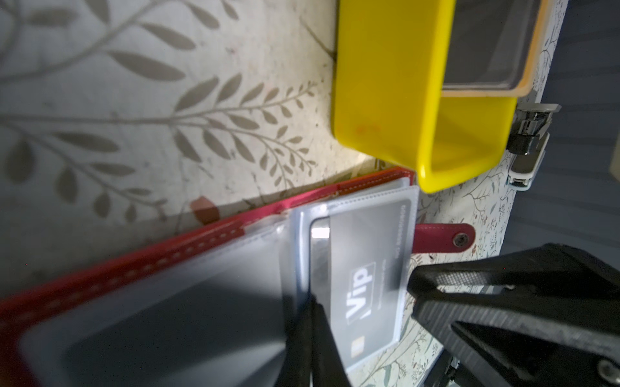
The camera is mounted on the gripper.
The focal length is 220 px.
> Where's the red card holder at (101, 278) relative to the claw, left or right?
left
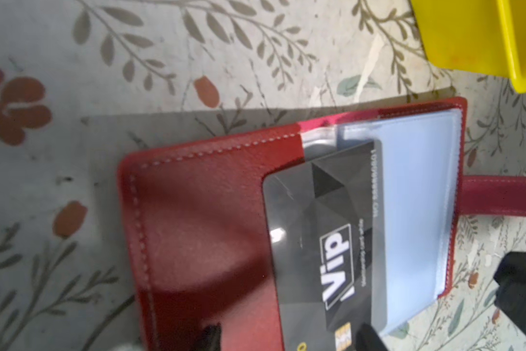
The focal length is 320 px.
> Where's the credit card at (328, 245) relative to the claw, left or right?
right
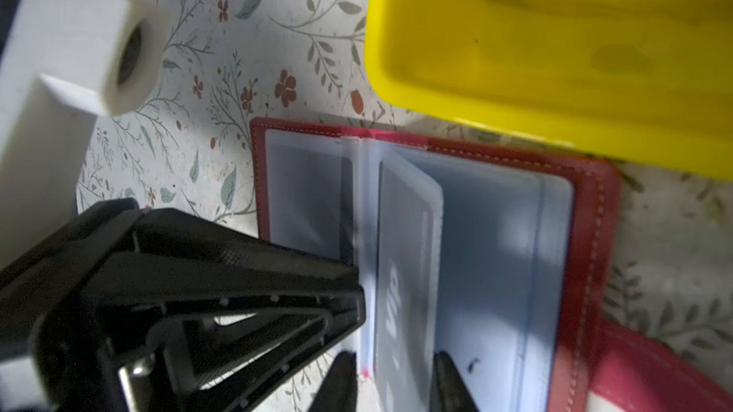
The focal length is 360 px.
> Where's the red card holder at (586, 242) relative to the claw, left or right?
right
